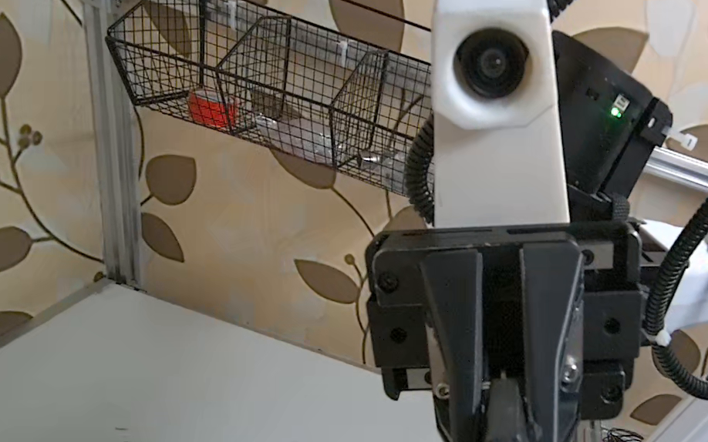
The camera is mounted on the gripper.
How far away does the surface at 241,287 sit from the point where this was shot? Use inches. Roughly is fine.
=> Roughly 37 in.
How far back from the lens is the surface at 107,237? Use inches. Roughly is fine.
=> 37 in or so.
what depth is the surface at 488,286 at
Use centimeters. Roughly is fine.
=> About 17 cm.
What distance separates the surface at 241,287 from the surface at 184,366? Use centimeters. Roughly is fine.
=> My estimate is 18 cm.
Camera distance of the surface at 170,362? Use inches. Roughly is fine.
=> The camera is 31 in from the surface at 170,362.
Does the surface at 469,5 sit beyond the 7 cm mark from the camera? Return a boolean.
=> true
